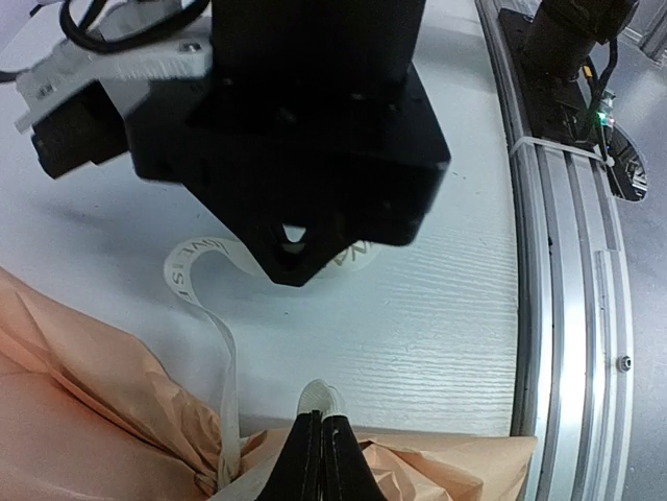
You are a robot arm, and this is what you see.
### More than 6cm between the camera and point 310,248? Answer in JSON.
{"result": true}

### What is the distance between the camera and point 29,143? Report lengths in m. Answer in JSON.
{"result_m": 0.263}

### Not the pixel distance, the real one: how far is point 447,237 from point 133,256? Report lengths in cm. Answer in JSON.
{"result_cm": 21.2}

